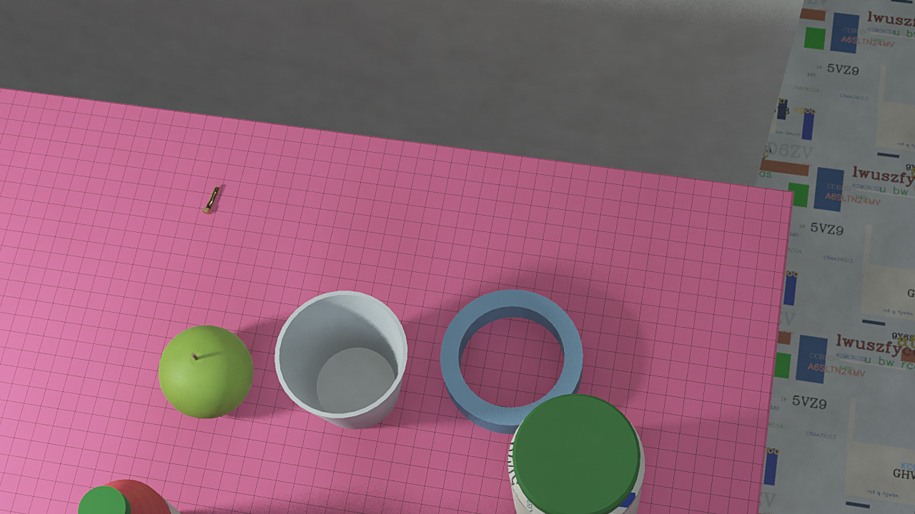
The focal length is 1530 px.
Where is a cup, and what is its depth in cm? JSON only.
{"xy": [343, 358], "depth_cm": 112.2}
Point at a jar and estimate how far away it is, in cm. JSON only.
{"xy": [576, 459], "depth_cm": 96.4}
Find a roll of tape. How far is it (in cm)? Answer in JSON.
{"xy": [487, 314], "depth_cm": 111.1}
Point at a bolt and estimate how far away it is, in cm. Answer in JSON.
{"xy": [211, 201], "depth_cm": 117.6}
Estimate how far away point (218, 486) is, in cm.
109.8
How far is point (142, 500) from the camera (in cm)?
97.6
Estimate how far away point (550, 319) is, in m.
1.100
